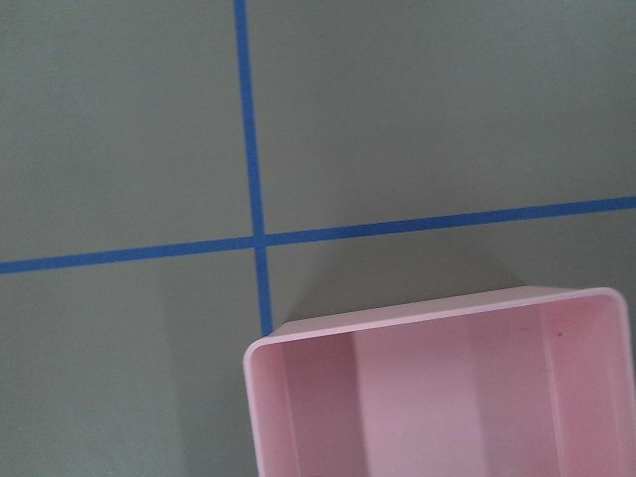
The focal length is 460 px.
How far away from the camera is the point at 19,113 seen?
0.401 m

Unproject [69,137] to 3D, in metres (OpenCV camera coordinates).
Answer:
(-0.216, -0.090, 0.400)

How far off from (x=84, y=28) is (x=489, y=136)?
0.361m

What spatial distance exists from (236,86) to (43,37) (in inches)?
6.89

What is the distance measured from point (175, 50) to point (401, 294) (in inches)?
11.27

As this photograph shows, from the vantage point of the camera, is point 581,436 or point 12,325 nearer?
point 581,436

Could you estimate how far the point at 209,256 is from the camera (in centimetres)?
39.8

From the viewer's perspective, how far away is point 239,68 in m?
0.397

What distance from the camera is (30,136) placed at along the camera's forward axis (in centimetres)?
40.1

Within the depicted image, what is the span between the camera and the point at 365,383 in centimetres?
39.3

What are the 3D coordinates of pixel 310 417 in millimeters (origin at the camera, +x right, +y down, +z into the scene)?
(-7, 151, 394)

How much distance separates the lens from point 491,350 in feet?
1.282

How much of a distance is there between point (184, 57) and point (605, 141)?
36.6 centimetres

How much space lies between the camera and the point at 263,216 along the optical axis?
39.7 centimetres

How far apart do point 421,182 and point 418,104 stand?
6.6 cm

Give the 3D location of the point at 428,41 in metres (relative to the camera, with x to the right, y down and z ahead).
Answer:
(0.094, -0.170, 0.393)

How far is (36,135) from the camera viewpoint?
401 mm

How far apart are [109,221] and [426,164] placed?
27.7 cm

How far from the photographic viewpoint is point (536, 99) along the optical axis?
39.2 cm
